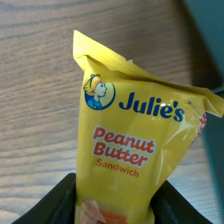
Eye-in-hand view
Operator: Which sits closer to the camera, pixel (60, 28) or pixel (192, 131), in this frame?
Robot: Should be pixel (192, 131).
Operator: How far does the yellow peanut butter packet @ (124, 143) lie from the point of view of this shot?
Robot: Maybe 0.073 m.
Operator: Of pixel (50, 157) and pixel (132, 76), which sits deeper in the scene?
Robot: That's pixel (50, 157).
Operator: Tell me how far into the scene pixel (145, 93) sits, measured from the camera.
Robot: Pixel (145, 93) sits about 0.073 m away.
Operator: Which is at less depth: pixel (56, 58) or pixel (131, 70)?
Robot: Pixel (131, 70), I think.
